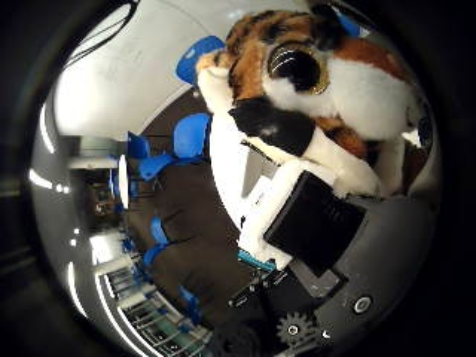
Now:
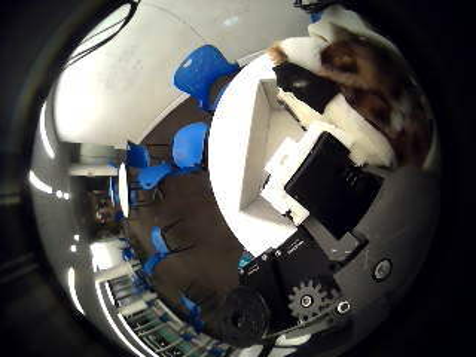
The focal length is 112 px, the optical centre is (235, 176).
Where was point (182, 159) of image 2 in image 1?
[182, 150]
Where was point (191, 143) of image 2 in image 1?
[192, 133]
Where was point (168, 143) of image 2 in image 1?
[169, 134]
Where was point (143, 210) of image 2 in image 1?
[143, 201]
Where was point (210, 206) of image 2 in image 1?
[210, 196]
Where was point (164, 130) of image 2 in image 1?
[165, 120]
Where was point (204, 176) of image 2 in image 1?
[205, 165]
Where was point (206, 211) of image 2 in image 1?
[206, 202]
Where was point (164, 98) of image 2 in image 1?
[166, 89]
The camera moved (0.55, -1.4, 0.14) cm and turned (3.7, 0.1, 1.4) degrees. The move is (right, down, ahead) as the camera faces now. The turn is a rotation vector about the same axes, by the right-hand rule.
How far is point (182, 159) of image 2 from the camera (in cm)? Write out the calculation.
Same point in image 1: (182, 150)
Lens distortion: small
Corrected for the turn = (182, 150) rotated by (-3.7, -0.1, -1.4) degrees = (182, 159)
Disparity in x = 182 - 182 = 0 px, too small to triangulate
Depth by eye ≈ 101.7 cm
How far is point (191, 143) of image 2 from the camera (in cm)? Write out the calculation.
Same point in image 1: (192, 133)
Lens distortion: small
Corrected for the turn = (192, 133) rotated by (-3.7, -0.1, -1.4) degrees = (192, 142)
Disparity in x = 192 - 191 = 1 px, too small to triangulate
Depth by eye ≈ 98.6 cm
